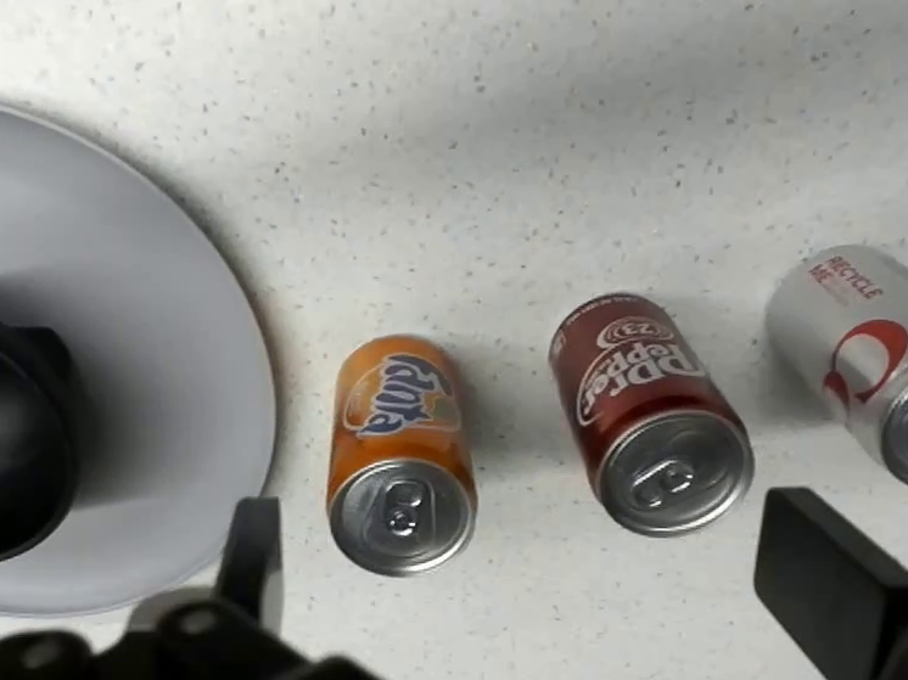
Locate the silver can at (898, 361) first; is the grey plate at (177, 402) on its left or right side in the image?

left

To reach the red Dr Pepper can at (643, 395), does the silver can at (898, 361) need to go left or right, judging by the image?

left

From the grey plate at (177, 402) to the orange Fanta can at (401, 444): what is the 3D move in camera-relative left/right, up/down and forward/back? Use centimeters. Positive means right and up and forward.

[+10.0, -1.8, -9.7]

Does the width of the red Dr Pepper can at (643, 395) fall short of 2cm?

No

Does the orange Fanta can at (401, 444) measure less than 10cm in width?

Yes

